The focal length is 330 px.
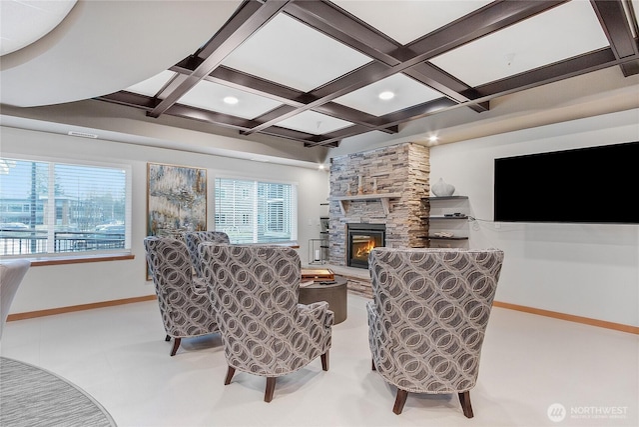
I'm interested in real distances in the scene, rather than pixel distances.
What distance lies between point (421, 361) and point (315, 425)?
29.9 inches

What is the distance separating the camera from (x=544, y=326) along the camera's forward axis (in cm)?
389

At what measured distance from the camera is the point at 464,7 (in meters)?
2.32

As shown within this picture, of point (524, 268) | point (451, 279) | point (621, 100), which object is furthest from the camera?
point (524, 268)

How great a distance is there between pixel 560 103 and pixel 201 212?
526 centimetres

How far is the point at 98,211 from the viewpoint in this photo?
15.7ft

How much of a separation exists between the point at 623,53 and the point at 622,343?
278 cm

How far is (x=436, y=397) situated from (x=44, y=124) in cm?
503

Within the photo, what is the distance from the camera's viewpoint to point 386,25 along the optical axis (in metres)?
2.50

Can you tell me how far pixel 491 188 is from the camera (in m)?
4.85

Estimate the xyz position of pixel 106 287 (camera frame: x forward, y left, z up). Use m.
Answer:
(4.73, 3.07, -1.06)

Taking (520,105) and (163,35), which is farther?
(520,105)

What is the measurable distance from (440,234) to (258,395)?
3.86 metres

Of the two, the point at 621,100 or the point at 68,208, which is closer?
the point at 621,100

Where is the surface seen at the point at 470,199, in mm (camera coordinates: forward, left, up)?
(5086, -2344, 217)

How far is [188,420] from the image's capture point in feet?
6.69

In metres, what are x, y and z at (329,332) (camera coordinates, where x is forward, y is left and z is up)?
(2.66, -0.09, -0.96)

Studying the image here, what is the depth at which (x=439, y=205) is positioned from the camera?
5.47 meters

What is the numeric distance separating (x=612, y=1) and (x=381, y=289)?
2.42m

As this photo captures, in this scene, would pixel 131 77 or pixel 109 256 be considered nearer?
pixel 131 77

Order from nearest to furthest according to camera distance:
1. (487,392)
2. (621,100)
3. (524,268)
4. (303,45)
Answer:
(487,392) < (303,45) < (621,100) < (524,268)

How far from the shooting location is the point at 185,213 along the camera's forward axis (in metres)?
5.44

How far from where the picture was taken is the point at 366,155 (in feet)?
19.5
